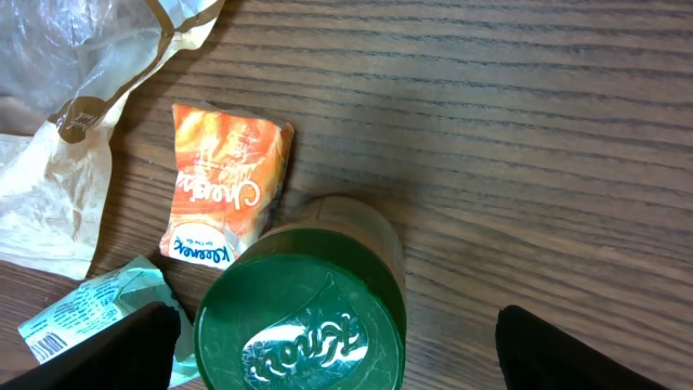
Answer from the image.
Prompt: For the next grasp on the packet located at (112,296), shift left or shift right? Answer in JSON.
Response: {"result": "left"}

Prompt: Could you estimate how far the orange snack bag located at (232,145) is from the fingertips of the gripper, in centimeters? Round it. Answer in JSON.
Response: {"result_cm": 9}

Prompt: How far across, left or right, is the white barcode label from the jaws, in centimeters? Round it. Answer in JSON. Positive means right.
Response: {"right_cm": -17}

Prompt: the depth at the white barcode label, in centimeters? Round it. Answer in JSON.
Response: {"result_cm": 20}

Prompt: in my own camera frame should I move up or down so I'm pointing straight at the white barcode label
Answer in JSON.
Response: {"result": "down"}

